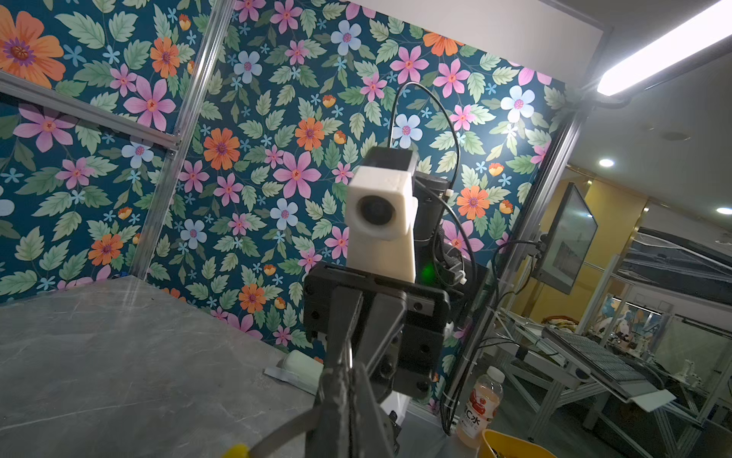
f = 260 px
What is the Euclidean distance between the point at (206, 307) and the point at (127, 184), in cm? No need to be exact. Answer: 39 centimetres
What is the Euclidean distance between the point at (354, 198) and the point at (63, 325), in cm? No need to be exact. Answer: 72 centimetres
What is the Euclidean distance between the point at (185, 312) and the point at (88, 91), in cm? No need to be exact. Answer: 52 centimetres
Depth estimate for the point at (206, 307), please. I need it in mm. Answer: 815 millimetres
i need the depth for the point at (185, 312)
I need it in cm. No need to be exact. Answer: 71 centimetres
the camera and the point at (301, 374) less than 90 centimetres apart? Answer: yes
